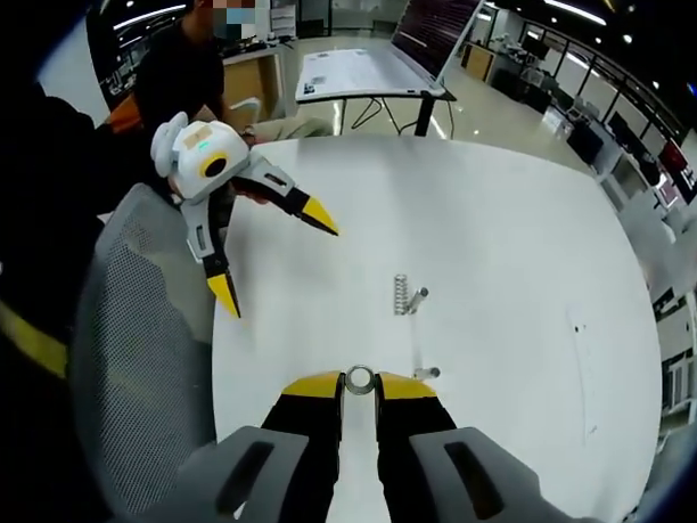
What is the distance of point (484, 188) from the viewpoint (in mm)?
419

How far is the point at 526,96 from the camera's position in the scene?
9.099ft

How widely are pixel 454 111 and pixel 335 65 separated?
104.85 inches

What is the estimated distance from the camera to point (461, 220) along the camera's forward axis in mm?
374

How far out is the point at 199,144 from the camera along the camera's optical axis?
0.153m

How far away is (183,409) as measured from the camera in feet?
0.686

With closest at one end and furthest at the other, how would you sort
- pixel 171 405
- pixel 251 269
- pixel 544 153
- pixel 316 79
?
pixel 171 405
pixel 251 269
pixel 316 79
pixel 544 153

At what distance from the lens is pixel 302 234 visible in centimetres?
35.4

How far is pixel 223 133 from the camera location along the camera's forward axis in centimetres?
16.3

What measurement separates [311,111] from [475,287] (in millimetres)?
2325

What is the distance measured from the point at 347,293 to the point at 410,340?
0.100 metres

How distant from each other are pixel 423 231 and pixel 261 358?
0.292 meters

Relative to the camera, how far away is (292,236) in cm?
35.2

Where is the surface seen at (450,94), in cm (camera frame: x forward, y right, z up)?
(35.9, 19.7, 33.2)

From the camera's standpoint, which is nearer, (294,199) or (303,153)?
(294,199)

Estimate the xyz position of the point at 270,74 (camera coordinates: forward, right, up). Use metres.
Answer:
(1.538, -0.679, 1.616)

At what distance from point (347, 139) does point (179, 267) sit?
411 mm

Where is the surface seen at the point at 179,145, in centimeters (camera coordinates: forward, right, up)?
(14.9, -14.3, 9.9)

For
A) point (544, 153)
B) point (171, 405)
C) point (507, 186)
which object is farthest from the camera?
point (544, 153)

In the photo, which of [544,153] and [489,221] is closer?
[489,221]

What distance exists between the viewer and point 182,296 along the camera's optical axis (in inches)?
10.53

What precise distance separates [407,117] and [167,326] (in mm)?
2437
